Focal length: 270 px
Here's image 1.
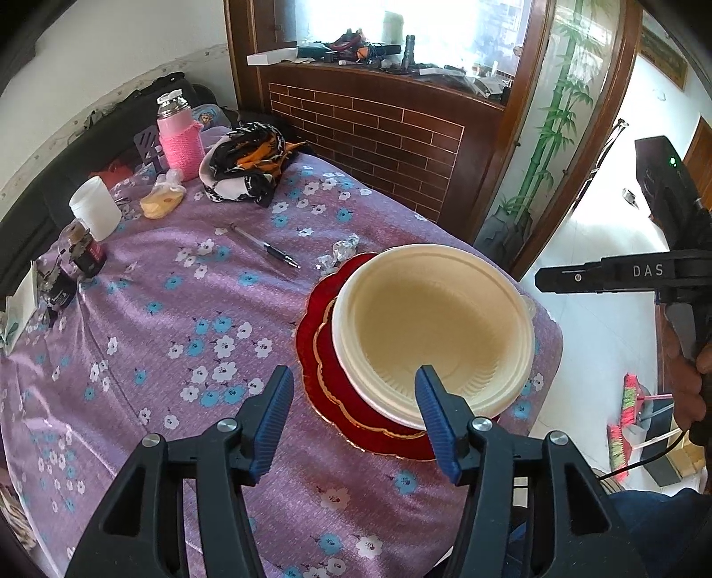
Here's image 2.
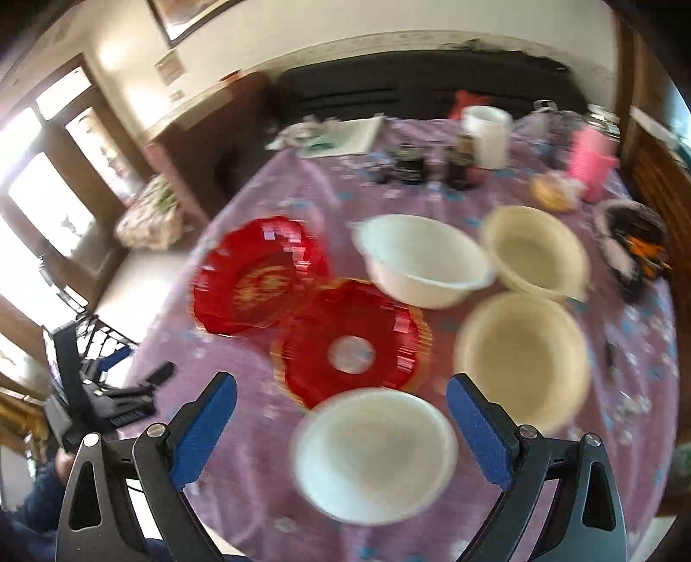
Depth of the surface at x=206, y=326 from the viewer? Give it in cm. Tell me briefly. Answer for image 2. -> 31.4 centimetres, roughly.
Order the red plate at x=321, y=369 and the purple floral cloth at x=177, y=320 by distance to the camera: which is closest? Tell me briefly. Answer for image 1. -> The red plate, I think.
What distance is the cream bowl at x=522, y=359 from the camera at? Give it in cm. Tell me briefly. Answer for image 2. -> Maybe 23.5 centimetres.
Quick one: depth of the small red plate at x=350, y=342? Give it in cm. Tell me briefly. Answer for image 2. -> Approximately 30.0 centimetres.
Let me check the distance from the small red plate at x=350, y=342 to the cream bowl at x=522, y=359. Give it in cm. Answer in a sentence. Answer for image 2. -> That's roughly 20.0 centimetres.
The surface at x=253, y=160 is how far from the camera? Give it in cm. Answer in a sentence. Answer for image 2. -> It's roughly 124.2 centimetres from the lens.
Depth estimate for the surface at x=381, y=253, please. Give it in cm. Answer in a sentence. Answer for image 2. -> That's 28.0 centimetres.
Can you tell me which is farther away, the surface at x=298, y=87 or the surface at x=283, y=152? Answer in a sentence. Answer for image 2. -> My answer is the surface at x=298, y=87.
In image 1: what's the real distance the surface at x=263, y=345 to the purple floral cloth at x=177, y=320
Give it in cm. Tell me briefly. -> 11.8 centimetres or so.
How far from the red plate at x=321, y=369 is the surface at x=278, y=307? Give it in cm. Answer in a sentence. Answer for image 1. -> The distance is about 9.8 centimetres.
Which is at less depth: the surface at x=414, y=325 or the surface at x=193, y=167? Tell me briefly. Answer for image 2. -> Going with the surface at x=414, y=325.
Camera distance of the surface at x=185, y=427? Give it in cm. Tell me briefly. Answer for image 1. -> Around 21.6 centimetres.
